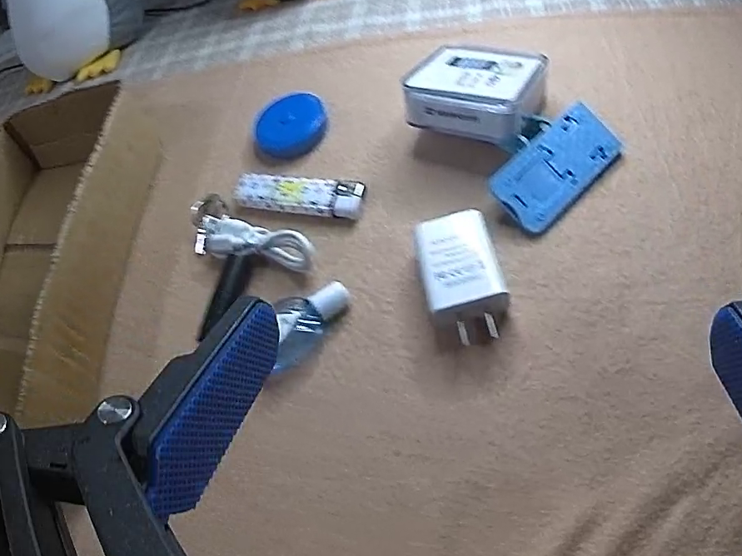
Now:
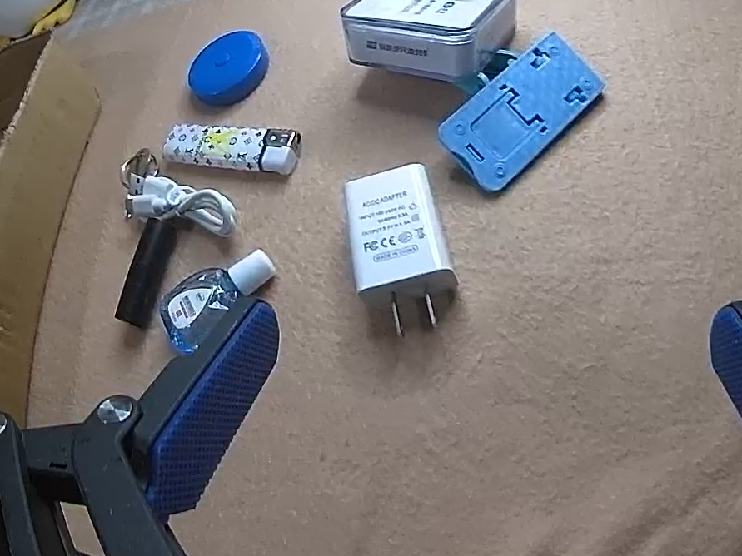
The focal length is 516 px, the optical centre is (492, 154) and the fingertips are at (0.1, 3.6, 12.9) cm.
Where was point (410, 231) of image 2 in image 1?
[473, 263]
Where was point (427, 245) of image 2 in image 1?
[487, 274]
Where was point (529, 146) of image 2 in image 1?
[562, 195]
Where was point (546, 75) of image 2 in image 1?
[575, 137]
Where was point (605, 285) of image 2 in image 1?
[628, 305]
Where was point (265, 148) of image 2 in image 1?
[335, 197]
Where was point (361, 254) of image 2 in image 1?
[433, 282]
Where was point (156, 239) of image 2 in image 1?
[236, 273]
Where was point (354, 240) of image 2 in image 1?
[425, 271]
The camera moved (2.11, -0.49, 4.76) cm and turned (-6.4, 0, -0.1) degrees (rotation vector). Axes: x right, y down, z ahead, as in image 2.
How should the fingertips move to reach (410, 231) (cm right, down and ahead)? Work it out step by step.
Same point in image 1: (473, 263)
Lens distortion: small
With the camera's turn undone = (473, 263) rotated by (6.4, 0, 0.1) degrees = (473, 204)
Shift in x = 473 - 410 = 63 px
Pixels from centre = 473 - 492 = -19 px
Depth = (focal length × move right - pixels from centre × move ahead) / shift = (516 × 2.11 - (-19) × 4.76) / 63 = (1088.76 - (-90.44)) / 63 = 1179.2 / 63 = 18.7 cm
Right of the camera = (x - centre x) × depth / focal length = (410 - 492) × 18.7 / 516 = -3.0 cm
Down from the camera = (y - centre y) × depth / focal length = (231 - 154) × 18.7 / 516 = 2.8 cm
From the fingertips = (right, down, depth) - fingertips = (-3.0, 2.8, 18.7) - (0.1, 3.6, 12.9) = (-3.1, -0.8, 5.8) cm
Would closing now pinch that exact spot? no
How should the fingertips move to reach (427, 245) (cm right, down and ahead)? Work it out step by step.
Same point in image 1: (487, 274)
Lens distortion: small
With the camera's turn undone = (487, 274) rotated by (6.4, 0, 0.1) degrees = (487, 215)
Shift in x = 487 - 427 = 60 px
Pixels from centre = 487 - 492 = -5 px
Depth = (focal length × move right - pixels from centre × move ahead) / shift = (516 × 2.11 - (-5) × 4.76) / 60 = (1088.76 - (-23.8)) / 60 = 1112.56 / 60 = 18.5 cm
Right of the camera = (x - centre x) × depth / focal length = (427 - 492) × 18.5 / 516 = -2.3 cm
Down from the camera = (y - centre y) × depth / focal length = (245 - 154) × 18.5 / 516 = 3.3 cm
From the fingertips = (right, down, depth) - fingertips = (-2.3, 3.3, 18.5) - (0.1, 3.6, 12.9) = (-2.4, -0.3, 5.6) cm
Would closing now pinch that exact spot? no
